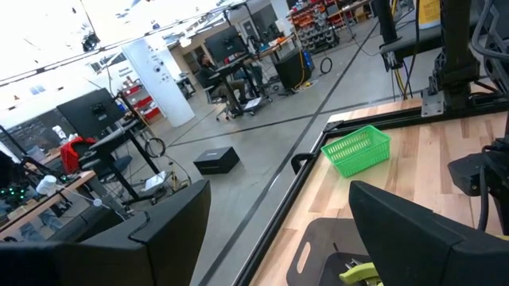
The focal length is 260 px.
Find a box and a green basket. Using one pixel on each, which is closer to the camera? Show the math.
Box: at (216, 161), depth ≈ 295.2 cm
Green basket: at (361, 156), depth ≈ 60.7 cm
Comparison: 60.7 < 295.2
Answer: green basket
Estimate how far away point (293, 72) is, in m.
4.136
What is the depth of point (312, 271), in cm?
45.3
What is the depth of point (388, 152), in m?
0.605
